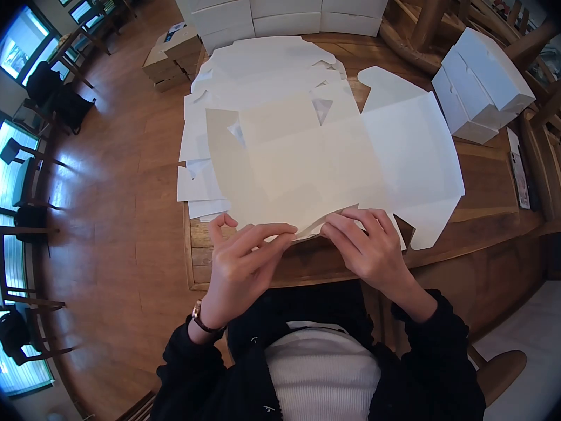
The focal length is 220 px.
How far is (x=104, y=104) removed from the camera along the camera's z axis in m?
1.450

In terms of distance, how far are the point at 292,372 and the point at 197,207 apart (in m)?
0.286

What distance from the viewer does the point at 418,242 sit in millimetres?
276

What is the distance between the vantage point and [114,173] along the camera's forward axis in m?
1.230

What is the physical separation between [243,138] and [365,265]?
0.834 ft

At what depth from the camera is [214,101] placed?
0.353 metres

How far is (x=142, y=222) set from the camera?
115.1 centimetres

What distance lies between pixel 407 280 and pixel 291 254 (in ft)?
0.566

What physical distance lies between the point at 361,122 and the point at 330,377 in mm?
371

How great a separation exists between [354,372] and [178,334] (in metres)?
0.278

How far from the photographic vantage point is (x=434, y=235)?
0.859ft

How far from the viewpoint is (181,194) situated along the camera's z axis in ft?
1.098

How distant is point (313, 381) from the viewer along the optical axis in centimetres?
20.5

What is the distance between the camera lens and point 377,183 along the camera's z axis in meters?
0.309

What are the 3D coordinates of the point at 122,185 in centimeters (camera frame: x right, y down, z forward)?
(-108.7, -17.7, 119.5)

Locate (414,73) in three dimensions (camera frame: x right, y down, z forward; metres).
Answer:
(0.337, -0.349, 0.385)

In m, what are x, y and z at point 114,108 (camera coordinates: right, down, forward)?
(-1.510, -0.928, 1.360)

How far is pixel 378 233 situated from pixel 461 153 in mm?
316
